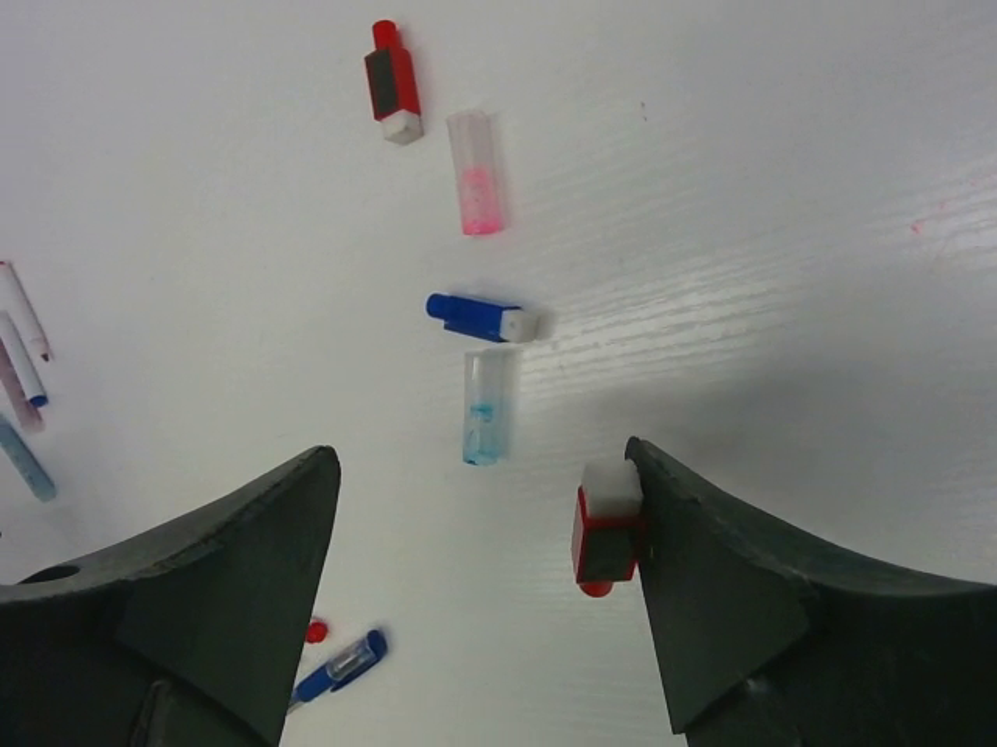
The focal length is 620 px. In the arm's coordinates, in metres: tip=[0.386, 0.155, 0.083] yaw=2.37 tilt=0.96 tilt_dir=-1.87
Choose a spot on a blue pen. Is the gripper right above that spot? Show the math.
Blue pen: pixel (359, 657)
Spot straight below the gripper: (587, 427)
Gap right in the image: about -0.106 m
Gap up in the image: about -0.105 m
Image right, in the arm's axes = (cos(yaw), sin(yaw)) = (cos(2.37), sin(2.37)) = (-0.717, 0.697)
Image up, in the arm's axes = (-sin(yaw), cos(yaw)) = (-0.697, -0.717)
Move = gap right * image right + gap up * image up = -0.106 * (-0.717, 0.697) + (-0.105) * (-0.697, -0.717) = (0.149, 0.001) m
Target = tip + move = (0.386, 0.155) + (0.149, 0.001) = (0.535, 0.156) m
Distance to move = sqrt(0.149^2 + 0.001^2) = 0.149 m
Lined up (within 0.02 m)? 0.149 >= 0.02, so no
